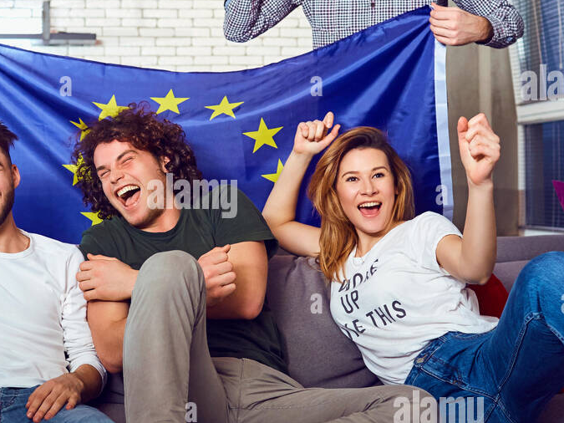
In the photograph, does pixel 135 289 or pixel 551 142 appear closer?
pixel 135 289

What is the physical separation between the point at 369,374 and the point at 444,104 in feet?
2.84

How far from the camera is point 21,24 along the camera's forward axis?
17.8 feet

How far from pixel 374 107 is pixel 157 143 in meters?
0.77

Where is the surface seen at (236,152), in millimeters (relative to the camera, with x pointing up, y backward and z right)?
(171, -2425, -135)

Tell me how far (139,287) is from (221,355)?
0.38 meters

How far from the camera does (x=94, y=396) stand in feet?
5.64

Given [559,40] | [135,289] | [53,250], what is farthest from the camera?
[559,40]

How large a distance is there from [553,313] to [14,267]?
3.65 feet

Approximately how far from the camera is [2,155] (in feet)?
6.06

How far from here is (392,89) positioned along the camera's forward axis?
2.52 meters

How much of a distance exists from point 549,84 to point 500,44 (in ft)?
7.21

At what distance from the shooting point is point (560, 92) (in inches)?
176

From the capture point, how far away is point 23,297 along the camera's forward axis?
5.78 feet

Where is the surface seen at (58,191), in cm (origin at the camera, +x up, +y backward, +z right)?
(6, -236, -65)

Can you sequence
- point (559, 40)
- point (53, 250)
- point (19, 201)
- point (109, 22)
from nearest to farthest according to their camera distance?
point (53, 250) → point (19, 201) → point (559, 40) → point (109, 22)

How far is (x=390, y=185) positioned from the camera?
78.5 inches

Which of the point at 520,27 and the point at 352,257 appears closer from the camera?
the point at 352,257

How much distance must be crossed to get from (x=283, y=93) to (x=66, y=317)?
40.8 inches

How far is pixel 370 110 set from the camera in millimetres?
2515

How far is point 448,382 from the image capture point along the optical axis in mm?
1741

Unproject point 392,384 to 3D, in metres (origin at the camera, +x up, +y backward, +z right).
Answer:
(-0.35, -1.72, 0.22)
